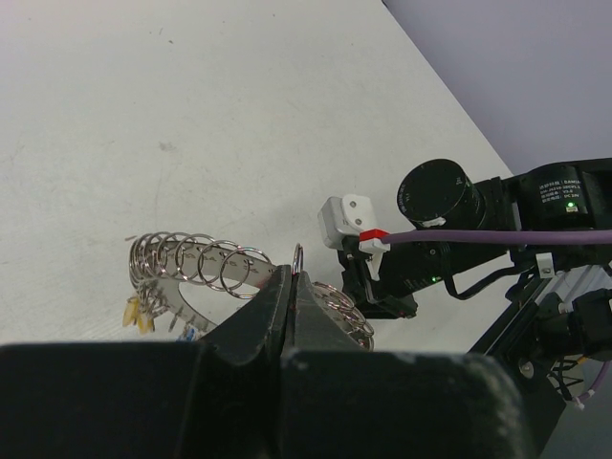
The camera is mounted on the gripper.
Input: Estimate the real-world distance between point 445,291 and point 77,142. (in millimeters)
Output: I'd say 524 millimeters.
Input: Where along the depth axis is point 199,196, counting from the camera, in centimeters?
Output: 45.7 centimeters.
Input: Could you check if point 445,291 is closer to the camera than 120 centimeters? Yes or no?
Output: yes
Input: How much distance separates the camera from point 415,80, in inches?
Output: Looks like 29.9 inches.
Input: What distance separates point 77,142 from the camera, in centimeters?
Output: That's 42.1 centimeters.
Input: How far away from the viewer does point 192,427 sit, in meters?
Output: About 0.037 meters.
